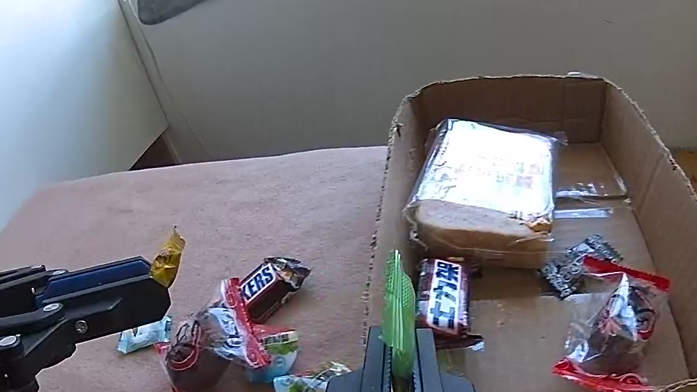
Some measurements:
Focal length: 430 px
Seen in the photo, is the bagged bread loaf positioned left or right of the box at x=620, y=186? Answer: left
If the fingers spread to 4.7 centimetres, is the bagged bread loaf too wide for them? Answer yes or no. Answer: yes
